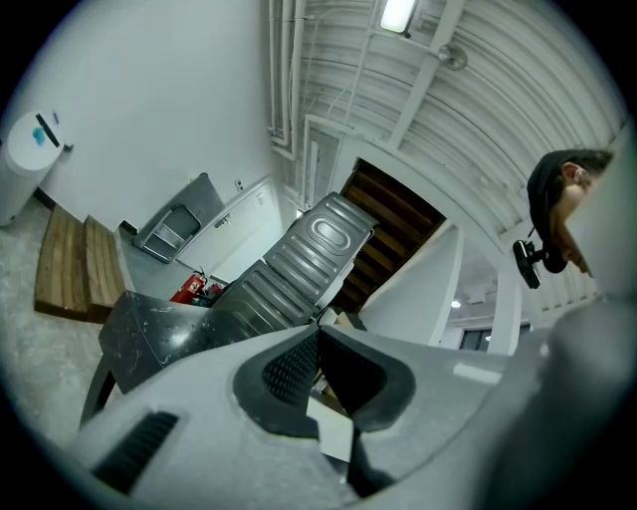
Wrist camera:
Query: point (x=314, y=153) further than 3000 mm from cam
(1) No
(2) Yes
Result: 1
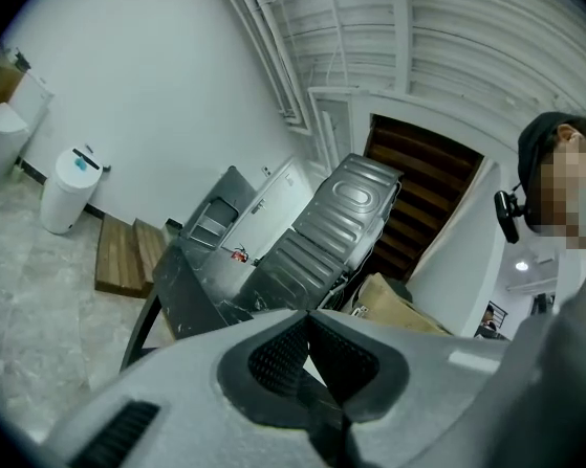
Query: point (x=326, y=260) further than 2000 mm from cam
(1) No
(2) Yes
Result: 1
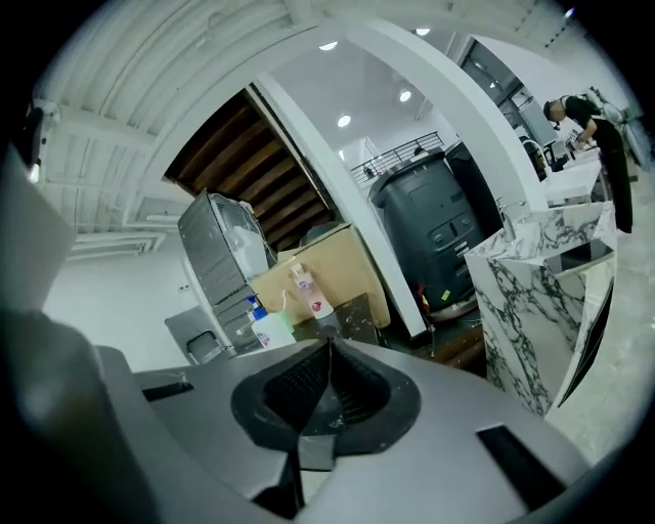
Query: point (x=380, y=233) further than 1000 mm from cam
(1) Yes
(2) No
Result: 2
